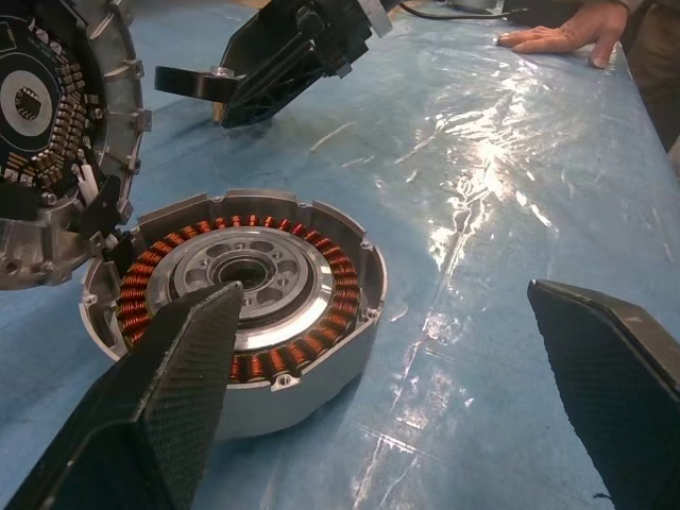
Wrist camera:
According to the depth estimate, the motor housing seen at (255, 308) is 0.13 m from the camera.
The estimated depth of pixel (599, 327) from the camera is 0.08 m.
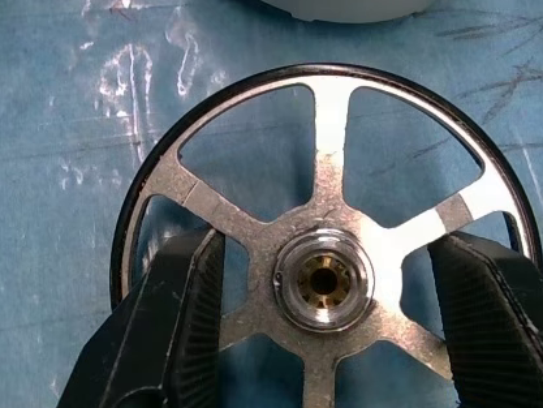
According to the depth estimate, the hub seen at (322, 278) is 0.10 m from the camera.
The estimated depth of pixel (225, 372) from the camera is 0.11 m.
